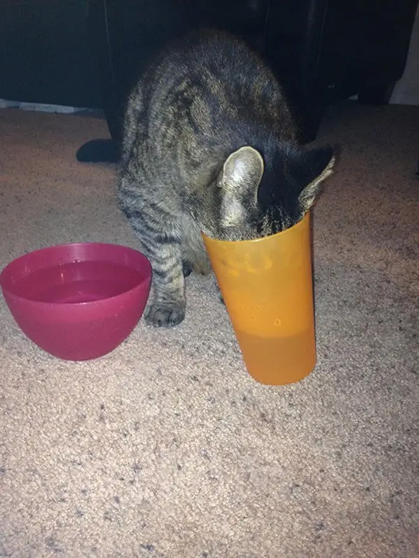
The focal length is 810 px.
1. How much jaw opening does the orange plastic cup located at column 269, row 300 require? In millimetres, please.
79 millimetres.
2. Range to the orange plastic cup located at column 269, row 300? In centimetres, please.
74.6 centimetres.
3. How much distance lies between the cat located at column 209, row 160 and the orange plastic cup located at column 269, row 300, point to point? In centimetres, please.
15.5 centimetres.
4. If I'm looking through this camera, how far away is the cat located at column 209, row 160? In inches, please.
31.3 inches.
